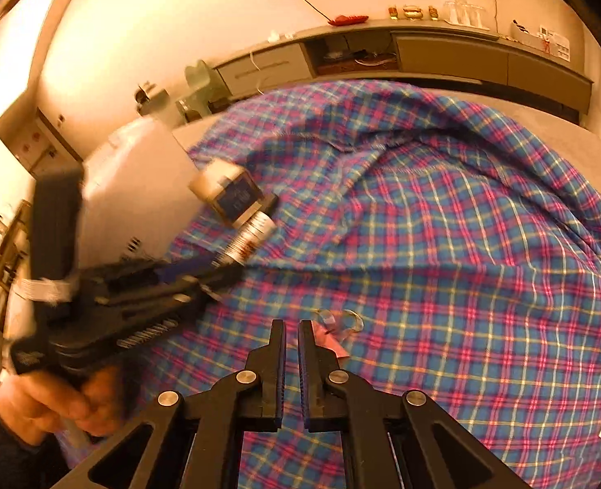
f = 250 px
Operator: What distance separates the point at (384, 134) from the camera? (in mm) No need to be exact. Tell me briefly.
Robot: The camera depth at the point at (384, 134) is 213 mm.
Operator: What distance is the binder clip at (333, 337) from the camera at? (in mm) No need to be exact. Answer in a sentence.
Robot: The camera's distance to the binder clip at (333, 337) comes out to 148 mm.
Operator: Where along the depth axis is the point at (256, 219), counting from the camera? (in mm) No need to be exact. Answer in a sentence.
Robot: The point at (256, 219) appears at a camera distance of 215 mm.
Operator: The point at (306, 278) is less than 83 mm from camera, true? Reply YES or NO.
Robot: NO
